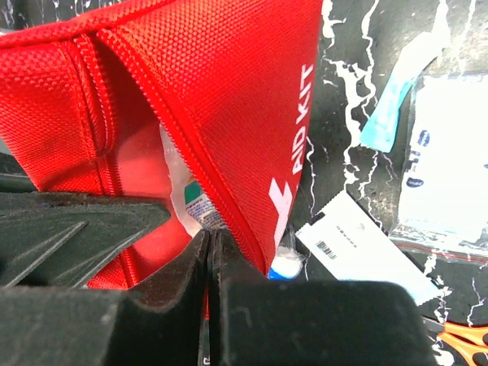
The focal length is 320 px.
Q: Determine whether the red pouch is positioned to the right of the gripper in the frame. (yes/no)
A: no
